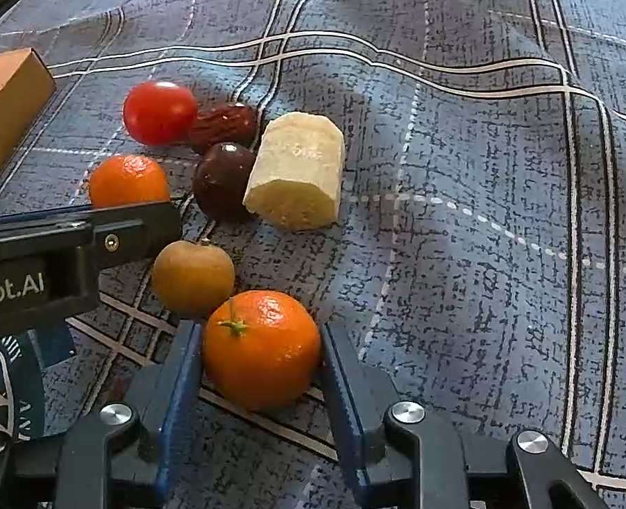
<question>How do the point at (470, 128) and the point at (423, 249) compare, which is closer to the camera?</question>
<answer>point at (423, 249)</answer>
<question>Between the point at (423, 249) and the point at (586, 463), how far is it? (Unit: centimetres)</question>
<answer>8.6</answer>
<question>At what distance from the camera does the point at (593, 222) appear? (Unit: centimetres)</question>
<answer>13.2</answer>
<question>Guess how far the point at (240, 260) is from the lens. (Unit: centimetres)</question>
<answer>15.2</answer>
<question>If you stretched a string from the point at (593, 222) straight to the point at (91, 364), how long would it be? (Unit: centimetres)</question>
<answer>19.4</answer>
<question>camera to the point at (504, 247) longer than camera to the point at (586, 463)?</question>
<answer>Yes</answer>
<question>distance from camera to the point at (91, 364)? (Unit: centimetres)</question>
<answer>14.2</answer>
